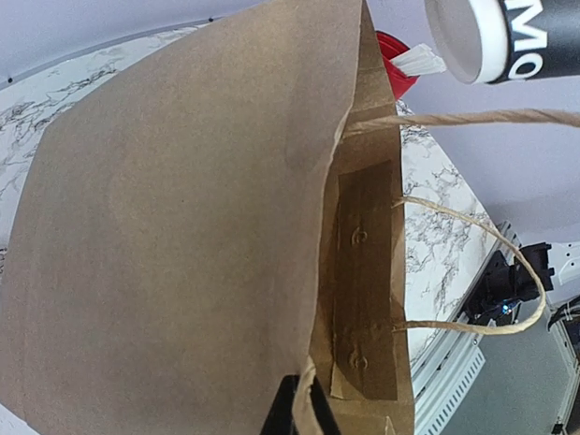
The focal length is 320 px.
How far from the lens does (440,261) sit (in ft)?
1.64

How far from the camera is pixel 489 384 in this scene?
0.44m

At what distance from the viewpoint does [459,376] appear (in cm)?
42.5

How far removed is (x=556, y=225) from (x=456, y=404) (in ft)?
1.52

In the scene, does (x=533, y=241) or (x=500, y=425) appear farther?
(x=533, y=241)

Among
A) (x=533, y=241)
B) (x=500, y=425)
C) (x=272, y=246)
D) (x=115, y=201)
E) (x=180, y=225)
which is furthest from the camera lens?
(x=533, y=241)

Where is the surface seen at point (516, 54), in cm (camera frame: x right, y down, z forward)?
(9.5, -6.9, 9.7)

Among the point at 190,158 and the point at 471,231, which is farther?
the point at 471,231

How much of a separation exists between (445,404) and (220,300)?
472mm

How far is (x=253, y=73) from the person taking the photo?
128mm

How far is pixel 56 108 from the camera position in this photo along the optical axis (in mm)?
360

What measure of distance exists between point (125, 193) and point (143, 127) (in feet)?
0.12

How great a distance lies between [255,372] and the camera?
101 mm

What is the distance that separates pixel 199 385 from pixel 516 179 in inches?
29.16

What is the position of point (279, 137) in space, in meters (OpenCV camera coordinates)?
(-0.004, -0.029, 0.115)

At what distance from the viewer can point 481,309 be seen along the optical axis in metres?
0.48

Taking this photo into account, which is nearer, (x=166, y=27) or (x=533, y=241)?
(x=166, y=27)

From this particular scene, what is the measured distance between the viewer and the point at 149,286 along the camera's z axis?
0.13m

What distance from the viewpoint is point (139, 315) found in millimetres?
128

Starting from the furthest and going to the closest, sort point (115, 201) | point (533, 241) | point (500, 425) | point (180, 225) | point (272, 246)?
point (533, 241)
point (500, 425)
point (115, 201)
point (180, 225)
point (272, 246)

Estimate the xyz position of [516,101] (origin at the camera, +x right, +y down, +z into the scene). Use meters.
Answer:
(0.471, -0.245, 0.512)

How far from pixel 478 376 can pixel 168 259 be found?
0.56m

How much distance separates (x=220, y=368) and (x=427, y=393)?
425 mm
